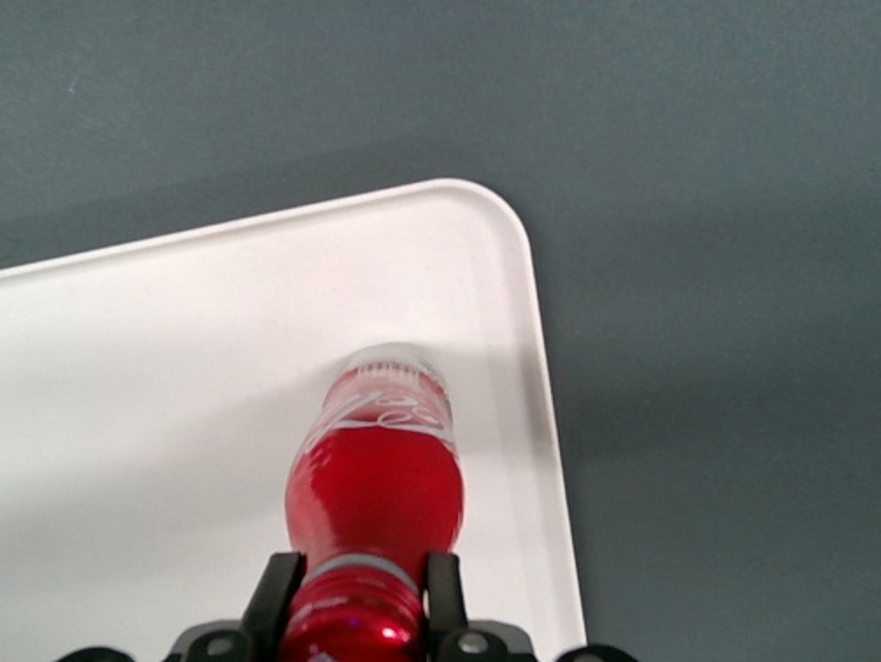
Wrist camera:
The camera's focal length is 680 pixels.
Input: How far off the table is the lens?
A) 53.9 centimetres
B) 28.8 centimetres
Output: B
